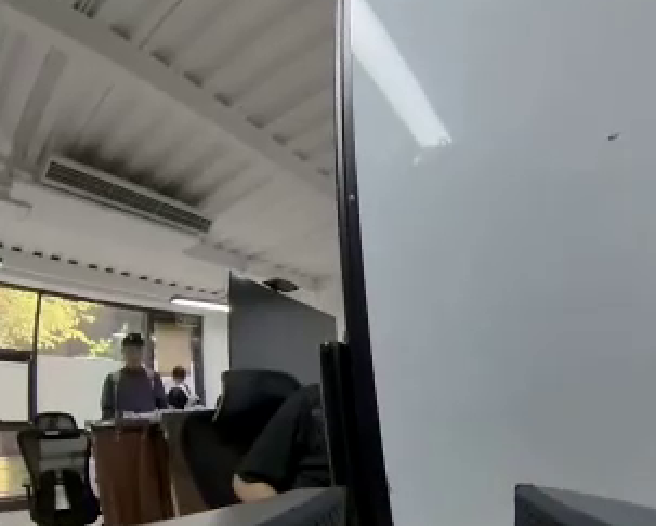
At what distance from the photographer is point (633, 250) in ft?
0.453

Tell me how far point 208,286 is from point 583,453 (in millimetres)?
4805

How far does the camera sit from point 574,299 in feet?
0.504

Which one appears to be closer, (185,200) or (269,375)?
(269,375)

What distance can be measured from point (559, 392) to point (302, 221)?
3.552 metres

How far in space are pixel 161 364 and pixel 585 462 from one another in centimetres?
453.0

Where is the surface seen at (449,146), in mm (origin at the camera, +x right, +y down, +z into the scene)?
(89, -94, 239)

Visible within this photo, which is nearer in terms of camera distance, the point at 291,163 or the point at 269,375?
the point at 269,375

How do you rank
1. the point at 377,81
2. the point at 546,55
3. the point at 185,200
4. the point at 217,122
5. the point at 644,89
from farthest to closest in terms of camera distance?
1. the point at 185,200
2. the point at 217,122
3. the point at 377,81
4. the point at 546,55
5. the point at 644,89

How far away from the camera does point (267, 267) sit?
417.6cm

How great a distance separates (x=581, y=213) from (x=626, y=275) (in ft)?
0.162

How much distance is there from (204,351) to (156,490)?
300.7 cm

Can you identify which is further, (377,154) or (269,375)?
(269,375)

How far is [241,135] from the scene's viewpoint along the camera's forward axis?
2.560 metres

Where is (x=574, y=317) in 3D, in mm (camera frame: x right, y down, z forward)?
(141, 28, 151)

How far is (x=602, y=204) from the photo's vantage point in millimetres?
156

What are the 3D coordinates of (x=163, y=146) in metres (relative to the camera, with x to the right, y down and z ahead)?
(-1.358, -0.952, 2.674)

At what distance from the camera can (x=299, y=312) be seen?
6.419 feet

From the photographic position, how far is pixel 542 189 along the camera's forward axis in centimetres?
18.4

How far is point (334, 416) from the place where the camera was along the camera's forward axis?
0.224 m

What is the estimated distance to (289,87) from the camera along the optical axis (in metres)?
2.339

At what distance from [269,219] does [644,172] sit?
11.727 ft

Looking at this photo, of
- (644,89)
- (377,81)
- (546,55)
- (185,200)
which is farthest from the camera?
(185,200)
